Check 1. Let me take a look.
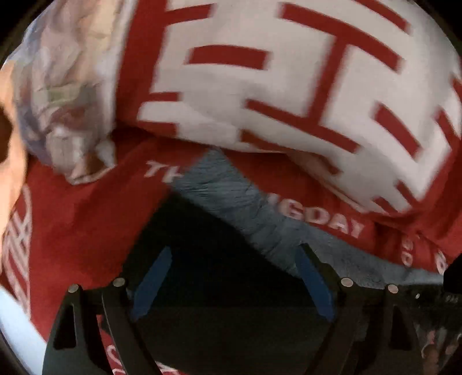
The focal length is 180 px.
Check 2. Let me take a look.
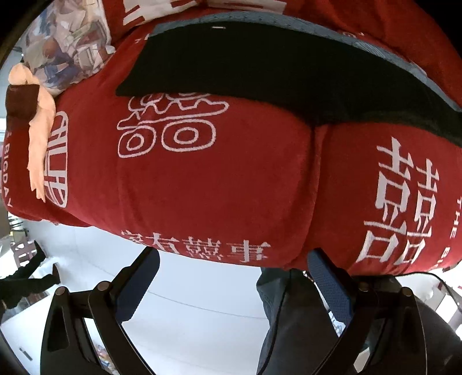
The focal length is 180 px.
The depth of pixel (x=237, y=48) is twenty centimetres.
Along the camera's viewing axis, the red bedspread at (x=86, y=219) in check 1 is fifteen centimetres out.
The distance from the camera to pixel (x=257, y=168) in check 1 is twenty centimetres.
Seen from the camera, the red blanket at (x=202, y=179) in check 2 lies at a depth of twenty-three centimetres.
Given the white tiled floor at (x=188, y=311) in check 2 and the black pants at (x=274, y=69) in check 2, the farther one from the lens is the white tiled floor.
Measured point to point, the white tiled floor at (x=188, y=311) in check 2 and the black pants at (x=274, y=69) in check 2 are one hundred two centimetres apart.
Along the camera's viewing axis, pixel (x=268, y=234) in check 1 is eighteen centimetres out.
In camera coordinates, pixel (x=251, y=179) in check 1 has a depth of twenty centimetres.
